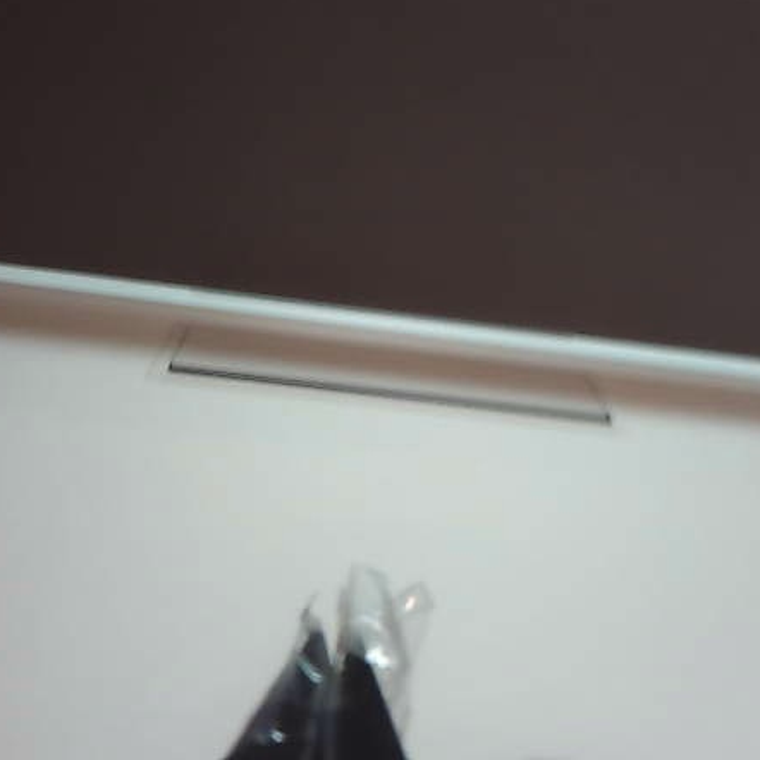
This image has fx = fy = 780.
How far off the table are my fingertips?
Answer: The fingertips are 22.8 cm off the table.
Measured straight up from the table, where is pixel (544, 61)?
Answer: Relative to the table, the height of pixel (544, 61) is 27.2 cm.
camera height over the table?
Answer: The lens's height over the table is 30.2 cm.
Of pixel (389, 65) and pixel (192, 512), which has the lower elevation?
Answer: Of pixel (389, 65) and pixel (192, 512), pixel (192, 512) is lower.
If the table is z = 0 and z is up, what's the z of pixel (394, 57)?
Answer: Pixel (394, 57) is 25.6 cm above the table.
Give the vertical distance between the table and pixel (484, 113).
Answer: Relative to the table, the height of pixel (484, 113) is 22.4 cm.
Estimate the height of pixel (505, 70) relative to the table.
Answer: Pixel (505, 70) is 26.0 cm above the table.
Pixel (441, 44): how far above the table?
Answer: Pixel (441, 44) is 27.2 cm above the table.
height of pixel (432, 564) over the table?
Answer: Relative to the table, the height of pixel (432, 564) is 0.0 cm.
